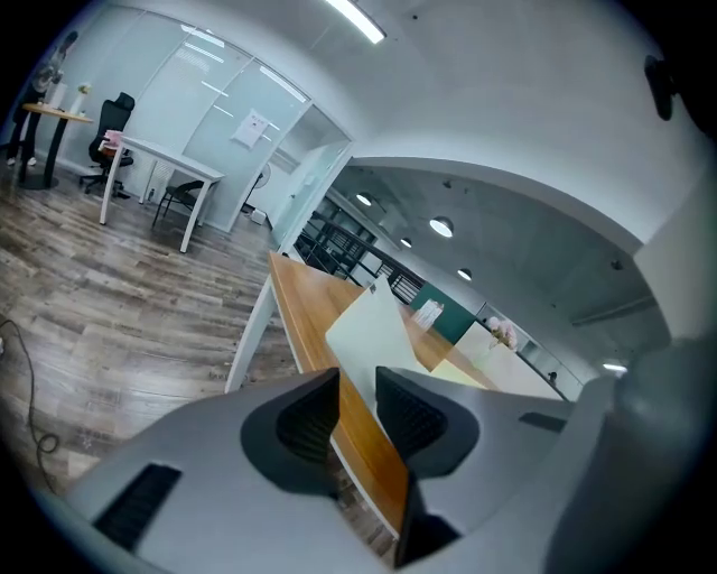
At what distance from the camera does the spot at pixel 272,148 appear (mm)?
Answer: 1849
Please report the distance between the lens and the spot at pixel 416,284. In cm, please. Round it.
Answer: 127
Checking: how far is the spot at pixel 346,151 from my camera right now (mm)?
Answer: 2363
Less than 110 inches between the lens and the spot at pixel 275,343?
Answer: Yes.
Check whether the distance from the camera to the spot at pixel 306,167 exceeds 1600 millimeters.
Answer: Yes.
